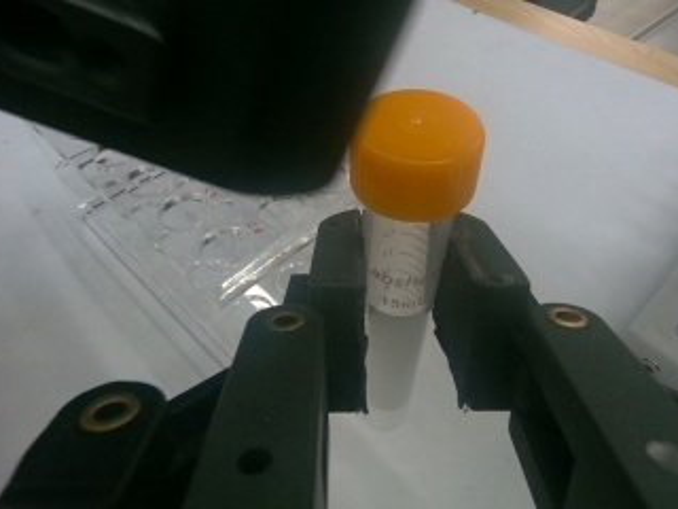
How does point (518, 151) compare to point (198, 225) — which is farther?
point (518, 151)

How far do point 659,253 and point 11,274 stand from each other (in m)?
0.332

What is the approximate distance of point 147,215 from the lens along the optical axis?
0.259 metres

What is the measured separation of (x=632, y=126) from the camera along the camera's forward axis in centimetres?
30.3

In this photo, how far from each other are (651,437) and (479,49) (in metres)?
0.385

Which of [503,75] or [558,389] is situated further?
[503,75]

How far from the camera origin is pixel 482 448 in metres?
0.175

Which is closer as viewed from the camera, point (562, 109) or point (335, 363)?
point (335, 363)

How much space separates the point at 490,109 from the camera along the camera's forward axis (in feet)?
1.049

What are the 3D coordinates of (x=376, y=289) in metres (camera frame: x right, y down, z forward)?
(0.007, 0.007, 0.086)

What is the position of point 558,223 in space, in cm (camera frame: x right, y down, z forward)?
(12.2, -1.7, 24.8)

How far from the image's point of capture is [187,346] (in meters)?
0.208

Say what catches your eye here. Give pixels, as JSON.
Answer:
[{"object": "clear plastic tray", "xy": [183, 244]}]

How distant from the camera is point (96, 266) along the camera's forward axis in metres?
0.238

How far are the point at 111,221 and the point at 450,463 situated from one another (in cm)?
21.0

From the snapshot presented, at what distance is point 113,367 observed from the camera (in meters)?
0.203

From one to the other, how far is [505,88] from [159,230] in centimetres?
26.0

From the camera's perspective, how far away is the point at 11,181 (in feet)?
0.918
